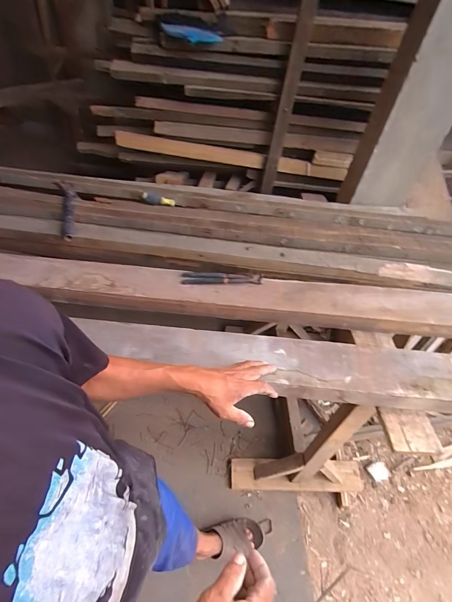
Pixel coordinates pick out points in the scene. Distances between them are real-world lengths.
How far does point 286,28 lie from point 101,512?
5.107ft

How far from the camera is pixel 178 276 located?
0.844 meters

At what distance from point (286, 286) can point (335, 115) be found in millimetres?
954

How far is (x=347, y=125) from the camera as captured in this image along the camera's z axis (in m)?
1.337

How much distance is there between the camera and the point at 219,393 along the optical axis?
0.528 meters

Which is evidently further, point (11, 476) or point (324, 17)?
point (324, 17)

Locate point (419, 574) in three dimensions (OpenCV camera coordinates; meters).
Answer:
(0.750, 1.063, 1.178)

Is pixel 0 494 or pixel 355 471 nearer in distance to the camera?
pixel 0 494

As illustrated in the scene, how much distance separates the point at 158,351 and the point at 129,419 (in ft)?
2.949

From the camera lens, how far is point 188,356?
0.679 m

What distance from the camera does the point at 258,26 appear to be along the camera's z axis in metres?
1.184

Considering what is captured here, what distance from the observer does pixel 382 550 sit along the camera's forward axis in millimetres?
1215

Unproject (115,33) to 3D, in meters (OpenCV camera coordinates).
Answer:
(-0.491, -1.189, 1.348)

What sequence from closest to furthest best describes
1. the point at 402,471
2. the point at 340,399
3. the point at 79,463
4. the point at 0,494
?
1. the point at 0,494
2. the point at 79,463
3. the point at 340,399
4. the point at 402,471

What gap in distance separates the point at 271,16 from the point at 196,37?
332mm

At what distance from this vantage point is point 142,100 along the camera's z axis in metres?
1.359

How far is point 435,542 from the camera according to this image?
125.5cm

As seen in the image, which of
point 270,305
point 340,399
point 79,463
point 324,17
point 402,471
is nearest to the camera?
point 79,463

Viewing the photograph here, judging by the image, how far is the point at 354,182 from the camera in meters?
1.470

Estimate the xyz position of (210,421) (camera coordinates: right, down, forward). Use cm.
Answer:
(-7.5, 57.6, 144.7)

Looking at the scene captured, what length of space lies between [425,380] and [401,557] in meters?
1.053

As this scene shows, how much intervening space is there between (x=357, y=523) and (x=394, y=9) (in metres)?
2.019
